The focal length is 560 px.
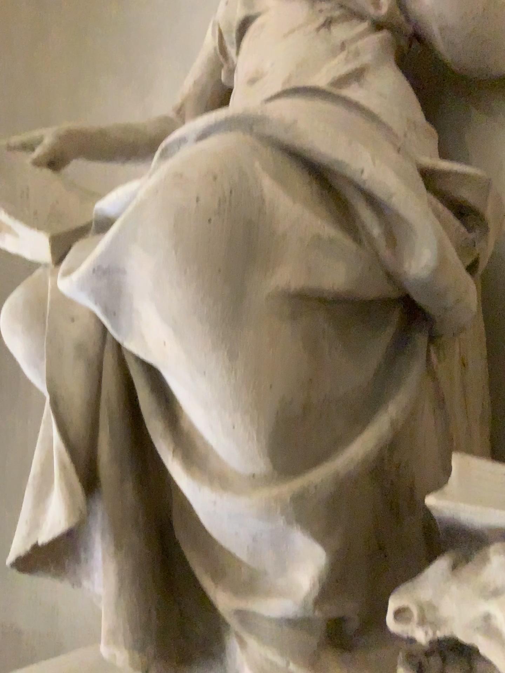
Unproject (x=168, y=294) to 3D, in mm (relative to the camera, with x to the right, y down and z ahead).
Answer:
(-136, -64, 902)

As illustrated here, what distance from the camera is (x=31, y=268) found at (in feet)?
4.66

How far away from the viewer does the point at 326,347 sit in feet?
3.30

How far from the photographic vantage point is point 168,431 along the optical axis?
1.09 m

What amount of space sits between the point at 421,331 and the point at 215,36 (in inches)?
58.6

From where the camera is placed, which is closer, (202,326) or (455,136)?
(202,326)

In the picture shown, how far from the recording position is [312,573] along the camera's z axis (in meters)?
0.98

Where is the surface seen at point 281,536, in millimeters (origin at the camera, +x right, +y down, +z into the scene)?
(49, 355, 992)

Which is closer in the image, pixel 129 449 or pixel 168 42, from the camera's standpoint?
pixel 129 449

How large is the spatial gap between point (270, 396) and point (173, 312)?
0.21 metres

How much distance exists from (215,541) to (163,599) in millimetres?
173

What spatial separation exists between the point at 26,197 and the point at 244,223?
89 centimetres

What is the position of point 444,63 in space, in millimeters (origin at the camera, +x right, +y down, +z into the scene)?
(705, -1003, 2082)

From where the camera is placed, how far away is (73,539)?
1.23 meters

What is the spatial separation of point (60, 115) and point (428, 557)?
2.70 meters

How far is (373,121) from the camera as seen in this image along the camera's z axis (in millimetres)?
1362

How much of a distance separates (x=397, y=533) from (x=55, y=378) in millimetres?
783

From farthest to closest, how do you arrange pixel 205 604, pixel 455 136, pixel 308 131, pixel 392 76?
pixel 455 136
pixel 392 76
pixel 205 604
pixel 308 131

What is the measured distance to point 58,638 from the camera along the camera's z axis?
7.70 feet

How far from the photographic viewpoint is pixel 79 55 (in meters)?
2.95

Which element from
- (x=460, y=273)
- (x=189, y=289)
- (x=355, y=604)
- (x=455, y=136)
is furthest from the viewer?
(x=455, y=136)

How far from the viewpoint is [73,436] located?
1.14m

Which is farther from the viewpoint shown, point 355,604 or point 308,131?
point 355,604
